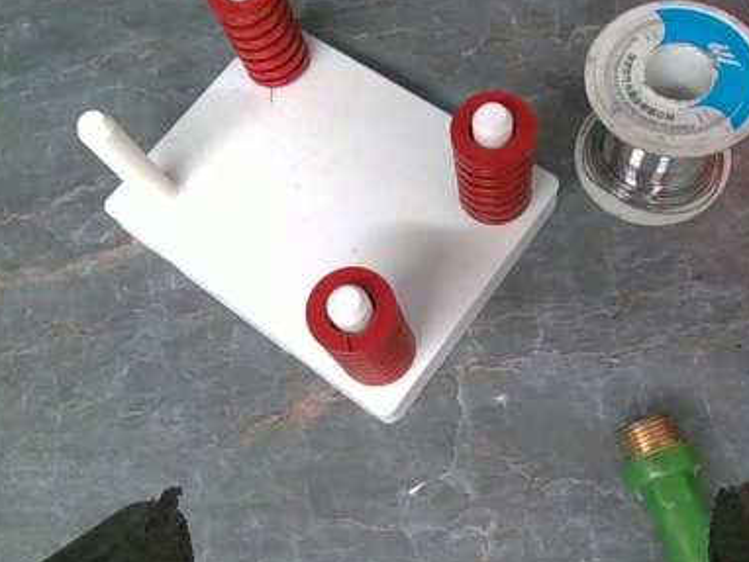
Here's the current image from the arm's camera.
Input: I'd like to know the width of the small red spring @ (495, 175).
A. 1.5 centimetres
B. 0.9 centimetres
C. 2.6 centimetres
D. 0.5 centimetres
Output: C
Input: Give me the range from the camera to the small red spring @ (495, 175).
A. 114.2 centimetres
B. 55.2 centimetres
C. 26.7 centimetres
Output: C
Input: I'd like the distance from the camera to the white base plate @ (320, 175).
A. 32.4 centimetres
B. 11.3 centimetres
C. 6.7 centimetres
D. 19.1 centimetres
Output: A
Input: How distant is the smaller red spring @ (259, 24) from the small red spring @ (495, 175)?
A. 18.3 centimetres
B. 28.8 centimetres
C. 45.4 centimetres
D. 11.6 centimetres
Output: D
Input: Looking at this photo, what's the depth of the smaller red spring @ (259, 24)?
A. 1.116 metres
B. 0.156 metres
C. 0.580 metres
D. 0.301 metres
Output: D
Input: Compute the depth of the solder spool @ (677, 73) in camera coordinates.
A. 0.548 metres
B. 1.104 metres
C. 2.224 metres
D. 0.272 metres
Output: D
